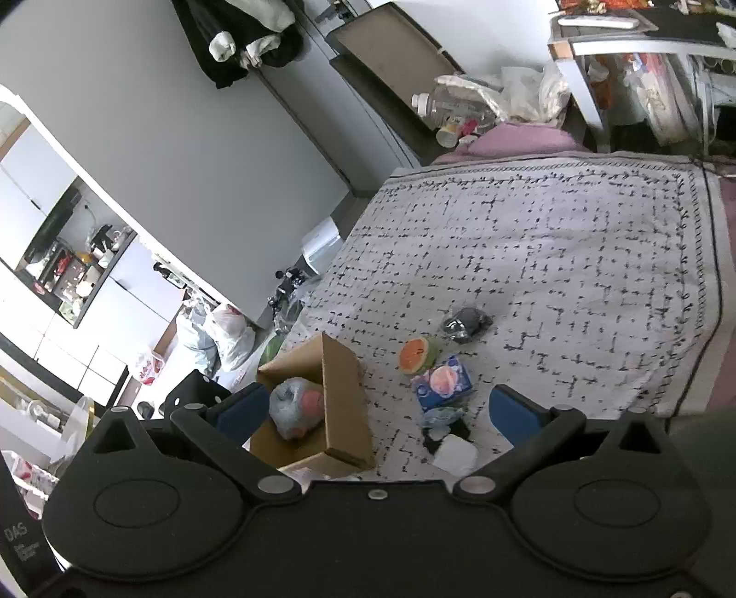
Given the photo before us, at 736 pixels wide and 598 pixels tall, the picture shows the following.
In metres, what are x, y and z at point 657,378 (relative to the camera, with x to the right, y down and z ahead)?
(0.289, 0.078, 0.261)

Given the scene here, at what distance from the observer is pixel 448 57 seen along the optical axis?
35.57 inches

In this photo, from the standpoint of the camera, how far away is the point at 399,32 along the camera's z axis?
0.813 metres

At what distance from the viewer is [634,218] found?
0.388 m

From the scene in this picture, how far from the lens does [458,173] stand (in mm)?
669

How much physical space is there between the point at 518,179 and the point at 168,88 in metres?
1.432

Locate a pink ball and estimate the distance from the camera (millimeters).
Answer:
(443, 383), 407 millimeters

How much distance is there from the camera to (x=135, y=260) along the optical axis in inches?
79.71

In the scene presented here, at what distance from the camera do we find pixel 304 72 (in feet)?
4.050

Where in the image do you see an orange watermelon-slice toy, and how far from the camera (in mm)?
[416,355], 457 mm

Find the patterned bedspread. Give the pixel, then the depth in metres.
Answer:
(552, 258), 0.437 metres

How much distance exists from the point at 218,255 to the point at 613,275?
1.465 m

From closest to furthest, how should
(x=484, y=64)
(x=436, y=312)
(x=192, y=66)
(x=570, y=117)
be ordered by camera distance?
(x=436, y=312) < (x=570, y=117) < (x=484, y=64) < (x=192, y=66)

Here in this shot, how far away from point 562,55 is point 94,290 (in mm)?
2759

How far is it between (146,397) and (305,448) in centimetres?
223.5

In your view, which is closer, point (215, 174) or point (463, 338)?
point (463, 338)

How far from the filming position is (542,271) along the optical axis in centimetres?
43.8

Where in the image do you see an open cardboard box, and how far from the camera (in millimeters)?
(343, 405), 433 millimeters

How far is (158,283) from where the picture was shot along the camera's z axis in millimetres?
2191

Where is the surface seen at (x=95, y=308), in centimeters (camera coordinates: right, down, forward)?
(-203.7, 3.7, 186.0)

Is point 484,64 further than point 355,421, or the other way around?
point 484,64
